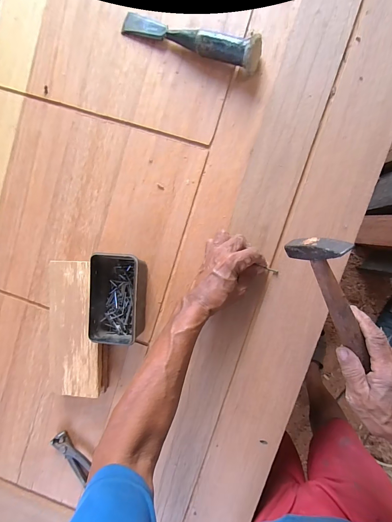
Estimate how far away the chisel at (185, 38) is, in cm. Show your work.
Opposite edges: (121, 30), (261, 54)
True size ≈ 22.2 cm
Apparent size = √((261 − 121)² + (54 − 30)²) = 142 px
Focal length ≈ 280 px
Depth = focal length × true size / apparent size = 280 × 22.2 / 142 = 43.8 cm
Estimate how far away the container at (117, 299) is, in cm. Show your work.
Opposite edges: (118, 254), (117, 345)
True size ≈ 15.3 cm
Apparent size = √((118 − 117)² + (345 − 254)²) = 91 px
Depth = focal length × true size / apparent size = 280 × 15.3 / 91 = 47.1 cm
